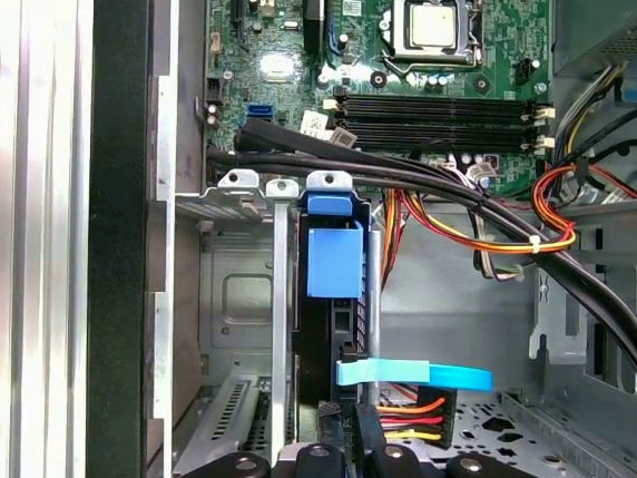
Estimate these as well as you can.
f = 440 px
1. Quick one: depth of point (402, 224)?
[A] 47.0 cm
[B] 32.2 cm
[B] 32.2 cm
2. Estimate depth: the metal drive cage near (238, 298).
[A] 19.1 cm
[B] 31.9 cm
[B] 31.9 cm
3. Which object, point (516, 308) or the disk near (333, 264), has more distance to the camera?
[A] the disk near (333, 264)
[B] point (516, 308)
[B] point (516, 308)
4. Which has the larger depth value, point (386, 303) or point (623, 349)?
[A] point (386, 303)
[B] point (623, 349)
[A] point (386, 303)
5. Between the metal drive cage near (238, 298) and the disk near (333, 264), how far is it?
[A] 16.7 cm
[B] 1.6 cm
[C] 3.5 cm
[D] 7.7 cm
[A] 16.7 cm
6. In terms of depth, which comes first from the camera: point (180, 348) or point (482, 173)?
[A] point (180, 348)
[B] point (482, 173)
[A] point (180, 348)
7. Please estimate how far point (384, 188) lies from point (386, 303).
[A] 10.4 cm
[B] 14.7 cm
[C] 7.4 cm
[A] 10.4 cm
